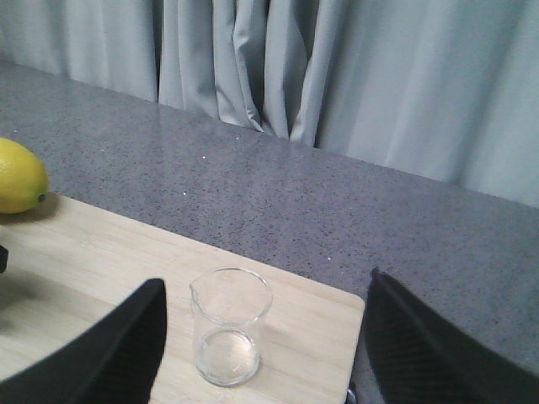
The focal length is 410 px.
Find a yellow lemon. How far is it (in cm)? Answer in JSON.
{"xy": [18, 176], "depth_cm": 35.5}
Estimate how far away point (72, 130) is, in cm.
58.9
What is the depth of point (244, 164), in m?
0.572
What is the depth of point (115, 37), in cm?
69.7
